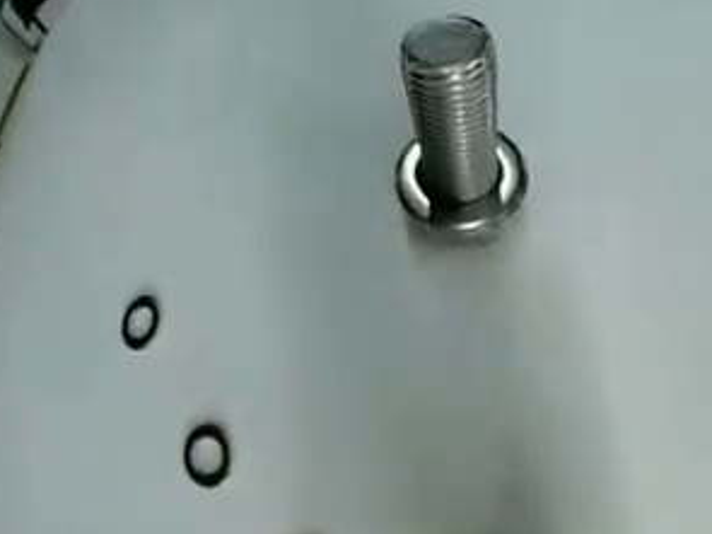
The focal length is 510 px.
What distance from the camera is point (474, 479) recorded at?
123mm

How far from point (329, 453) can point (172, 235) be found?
10.0cm

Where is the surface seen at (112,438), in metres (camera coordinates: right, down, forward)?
(-0.090, 0.053, 0.162)

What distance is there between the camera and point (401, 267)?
0.153 metres

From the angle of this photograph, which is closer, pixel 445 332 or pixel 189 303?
pixel 445 332

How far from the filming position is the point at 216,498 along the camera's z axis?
142 millimetres

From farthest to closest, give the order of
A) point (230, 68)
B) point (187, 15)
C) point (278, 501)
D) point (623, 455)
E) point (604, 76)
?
point (187, 15), point (230, 68), point (604, 76), point (278, 501), point (623, 455)

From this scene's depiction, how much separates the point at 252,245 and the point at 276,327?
0.103 ft

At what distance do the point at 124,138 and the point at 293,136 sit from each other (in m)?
0.093

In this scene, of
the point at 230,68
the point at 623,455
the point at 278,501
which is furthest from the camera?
the point at 230,68

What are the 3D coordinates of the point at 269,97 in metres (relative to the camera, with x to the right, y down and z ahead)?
(-0.038, -0.068, 0.198)

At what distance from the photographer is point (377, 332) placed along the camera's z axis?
147 mm

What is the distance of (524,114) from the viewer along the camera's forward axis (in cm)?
16.4

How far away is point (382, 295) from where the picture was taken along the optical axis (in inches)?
5.93

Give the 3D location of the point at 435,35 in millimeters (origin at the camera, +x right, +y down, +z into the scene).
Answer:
(13, -48, 98)

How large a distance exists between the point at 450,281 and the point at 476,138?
4.8 centimetres

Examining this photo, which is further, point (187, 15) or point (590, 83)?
point (187, 15)

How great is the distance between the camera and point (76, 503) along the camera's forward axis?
15.8cm

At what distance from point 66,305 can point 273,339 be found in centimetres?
10.5

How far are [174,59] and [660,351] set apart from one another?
0.804ft

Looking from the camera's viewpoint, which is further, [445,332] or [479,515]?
[445,332]

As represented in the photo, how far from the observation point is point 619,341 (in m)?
0.126

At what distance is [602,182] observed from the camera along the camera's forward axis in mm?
146
